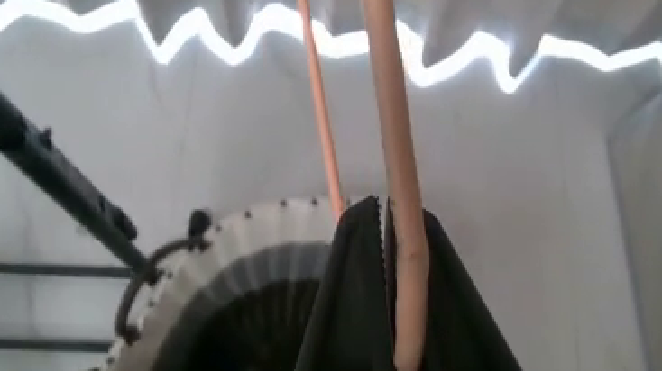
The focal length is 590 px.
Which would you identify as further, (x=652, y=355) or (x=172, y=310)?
(x=652, y=355)

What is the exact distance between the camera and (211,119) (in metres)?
1.25

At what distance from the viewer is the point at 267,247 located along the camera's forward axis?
80.8 centimetres

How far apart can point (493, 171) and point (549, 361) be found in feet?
1.32

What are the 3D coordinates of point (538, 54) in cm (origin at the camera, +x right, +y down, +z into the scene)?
(46.3, -28.9, 131.4)

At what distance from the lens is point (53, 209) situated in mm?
1163

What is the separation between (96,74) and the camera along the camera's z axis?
1.27 meters

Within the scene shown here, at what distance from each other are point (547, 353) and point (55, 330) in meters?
0.95

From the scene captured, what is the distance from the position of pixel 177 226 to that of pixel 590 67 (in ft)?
3.20

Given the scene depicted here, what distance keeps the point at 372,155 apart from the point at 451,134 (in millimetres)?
182

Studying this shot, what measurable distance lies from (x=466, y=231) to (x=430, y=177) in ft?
0.45

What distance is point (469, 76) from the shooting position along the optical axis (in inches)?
51.82

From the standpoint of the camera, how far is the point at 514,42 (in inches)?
50.03

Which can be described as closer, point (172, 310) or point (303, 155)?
point (172, 310)

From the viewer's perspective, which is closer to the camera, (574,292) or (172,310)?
(172,310)

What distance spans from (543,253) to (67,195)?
37.54 inches

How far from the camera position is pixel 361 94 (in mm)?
1289

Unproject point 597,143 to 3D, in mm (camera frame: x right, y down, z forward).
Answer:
(586, -92, 1276)

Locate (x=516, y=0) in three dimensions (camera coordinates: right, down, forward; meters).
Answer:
(0.368, -0.363, 1.175)

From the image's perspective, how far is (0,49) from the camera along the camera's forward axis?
1283mm

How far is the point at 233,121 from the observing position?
125.1 cm
